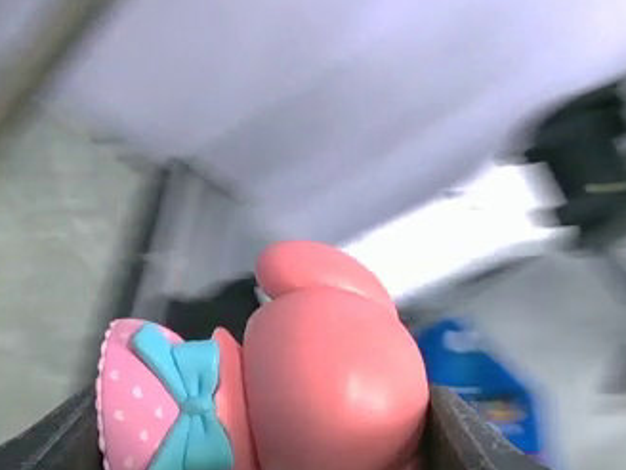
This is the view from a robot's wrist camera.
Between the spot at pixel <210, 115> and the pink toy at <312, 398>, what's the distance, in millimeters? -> 678 mm
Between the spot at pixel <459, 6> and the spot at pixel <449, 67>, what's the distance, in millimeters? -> 60 mm
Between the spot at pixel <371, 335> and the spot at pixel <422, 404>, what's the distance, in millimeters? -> 15 mm
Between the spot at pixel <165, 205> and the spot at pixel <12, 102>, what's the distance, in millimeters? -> 350 mm
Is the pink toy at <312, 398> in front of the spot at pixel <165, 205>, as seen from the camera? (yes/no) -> yes
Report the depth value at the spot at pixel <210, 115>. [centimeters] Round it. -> 77 cm
